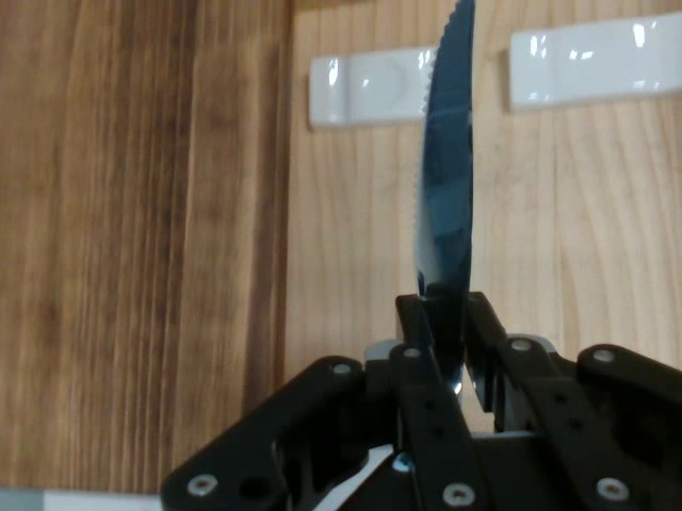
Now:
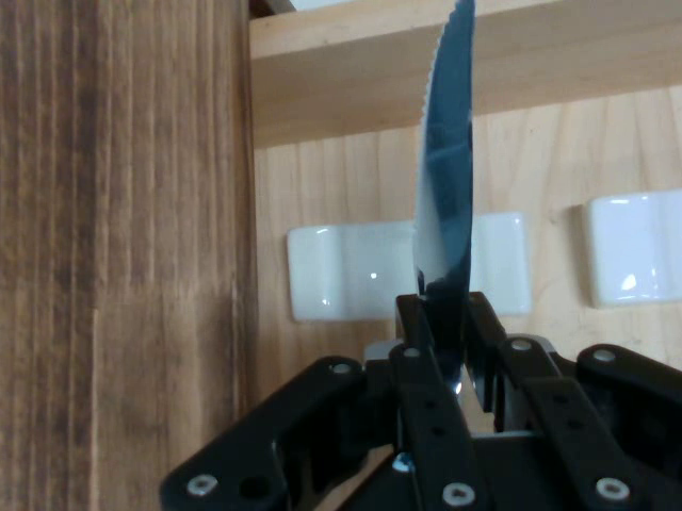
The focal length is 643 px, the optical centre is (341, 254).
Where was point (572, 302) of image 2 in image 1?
[497, 112]
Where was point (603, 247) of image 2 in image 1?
[517, 68]
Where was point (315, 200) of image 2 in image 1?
[330, 49]
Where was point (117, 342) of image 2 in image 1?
[208, 75]
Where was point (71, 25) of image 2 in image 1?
out of view
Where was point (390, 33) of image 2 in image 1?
out of view
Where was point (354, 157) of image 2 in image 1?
[359, 19]
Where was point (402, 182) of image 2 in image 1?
[391, 36]
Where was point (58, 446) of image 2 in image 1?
[169, 136]
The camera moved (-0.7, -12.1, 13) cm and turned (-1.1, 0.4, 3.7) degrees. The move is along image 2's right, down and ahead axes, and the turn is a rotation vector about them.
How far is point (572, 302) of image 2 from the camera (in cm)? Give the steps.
Match in image 1: (497, 112)
Lens distortion: small
With the camera's turn undone = (497, 112) rotated by (1.1, -0.4, -3.7) degrees = (483, 90)
Disparity in y = 90 - 302 = -212 px
Pixels from centre = 90 - 254 = -164 px
Depth = (focal length · move down - pixels from centre · move ahead) / disparity = (643 · (-12.1) - (-164) · 13) / (-212) = (-7780.3 - (-2132)) / (-212) = -5648.3 / (-212) = 26.6 cm
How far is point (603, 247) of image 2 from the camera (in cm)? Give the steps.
Match in image 1: (517, 68)
Lens distortion: small
With the camera's turn undone = (517, 68) rotated by (1.1, -0.4, -3.7) degrees = (500, 44)
Disparity in y = 44 - 247 = -203 px
Pixels from centre = 44 - 254 = -210 px
Depth = (focal length · move down - pixels from centre · move ahead) / disparity = (643 · (-12.1) - (-210) · 13) / (-203) = (-7780.3 - (-2730)) / (-203) = -5050.3 / (-203) = 24.9 cm
